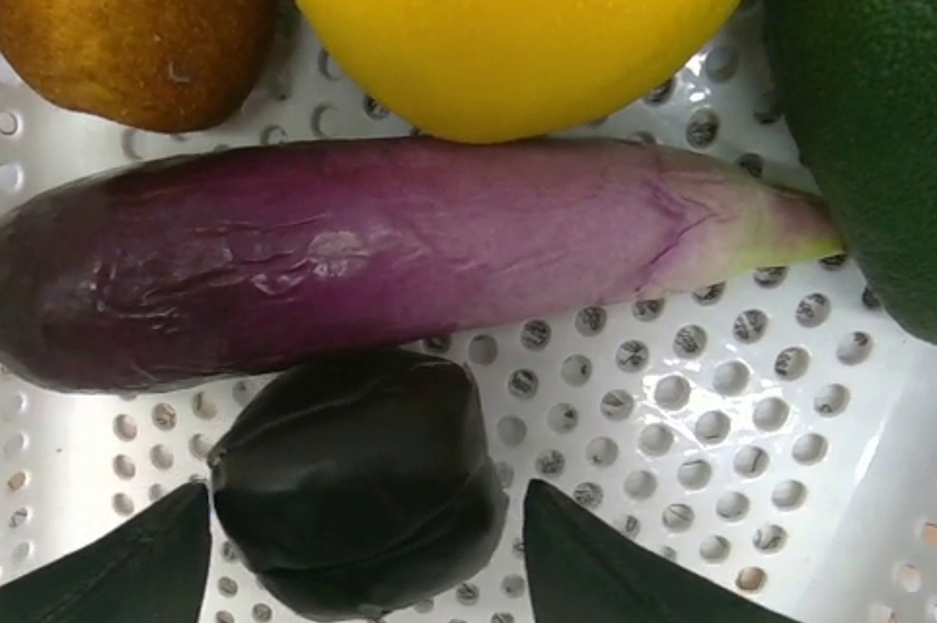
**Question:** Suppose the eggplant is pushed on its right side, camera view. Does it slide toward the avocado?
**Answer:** no

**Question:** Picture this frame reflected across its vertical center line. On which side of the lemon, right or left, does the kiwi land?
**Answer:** right

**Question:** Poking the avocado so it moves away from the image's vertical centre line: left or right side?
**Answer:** left

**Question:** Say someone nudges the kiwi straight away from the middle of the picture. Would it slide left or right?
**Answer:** left

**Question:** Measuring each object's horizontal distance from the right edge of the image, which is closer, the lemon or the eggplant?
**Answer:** the lemon

